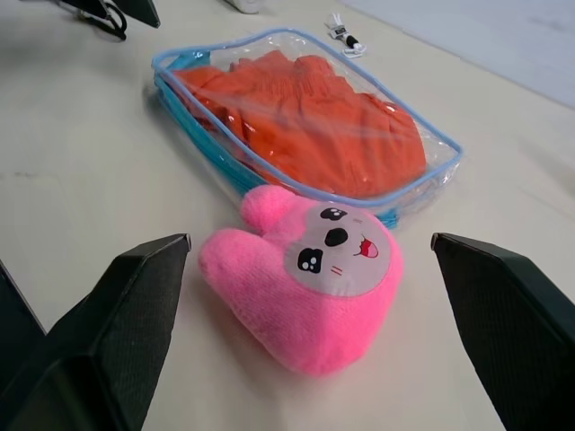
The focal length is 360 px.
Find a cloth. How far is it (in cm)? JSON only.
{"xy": [346, 143], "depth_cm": 30.4}
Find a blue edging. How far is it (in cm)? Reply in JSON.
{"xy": [156, 58], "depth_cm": 33.0}
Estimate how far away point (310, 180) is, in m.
0.263
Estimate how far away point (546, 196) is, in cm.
35.3
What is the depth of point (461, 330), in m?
0.087
